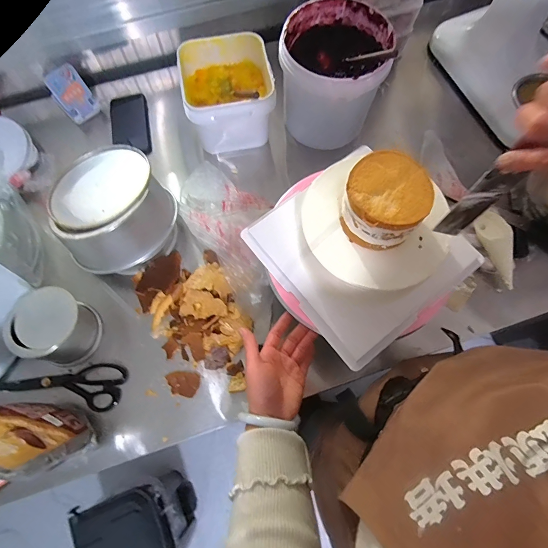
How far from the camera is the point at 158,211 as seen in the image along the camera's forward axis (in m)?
0.625

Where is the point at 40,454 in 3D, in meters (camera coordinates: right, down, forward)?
(-0.281, 0.218, 0.429)

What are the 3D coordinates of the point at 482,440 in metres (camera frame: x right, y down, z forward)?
(0.156, 0.124, 0.267)

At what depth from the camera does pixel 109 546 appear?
2.920ft

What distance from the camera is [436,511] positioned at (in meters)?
0.238

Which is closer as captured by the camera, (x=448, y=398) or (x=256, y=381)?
(x=448, y=398)

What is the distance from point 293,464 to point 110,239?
1.459 ft

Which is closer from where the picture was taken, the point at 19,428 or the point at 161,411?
the point at 19,428

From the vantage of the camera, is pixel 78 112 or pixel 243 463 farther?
pixel 78 112

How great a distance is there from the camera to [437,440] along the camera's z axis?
0.284 m

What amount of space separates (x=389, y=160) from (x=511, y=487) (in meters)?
0.330

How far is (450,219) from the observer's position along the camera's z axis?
0.419 metres

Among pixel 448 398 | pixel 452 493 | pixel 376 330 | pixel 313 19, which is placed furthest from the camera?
pixel 313 19

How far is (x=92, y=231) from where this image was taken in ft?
1.839

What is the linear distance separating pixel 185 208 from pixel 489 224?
0.570 m

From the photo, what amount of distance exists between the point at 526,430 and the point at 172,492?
3.900 feet

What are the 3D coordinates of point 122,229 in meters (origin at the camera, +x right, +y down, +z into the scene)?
(-0.256, -0.075, 0.600)

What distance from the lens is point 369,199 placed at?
39.7cm

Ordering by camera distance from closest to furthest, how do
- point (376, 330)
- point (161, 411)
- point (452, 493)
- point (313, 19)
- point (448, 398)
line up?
1. point (452, 493)
2. point (448, 398)
3. point (376, 330)
4. point (161, 411)
5. point (313, 19)

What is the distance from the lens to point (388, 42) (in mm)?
640

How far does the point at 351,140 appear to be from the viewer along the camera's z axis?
79.0 cm

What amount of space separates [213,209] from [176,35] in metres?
0.427

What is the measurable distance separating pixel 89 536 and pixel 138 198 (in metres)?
0.887
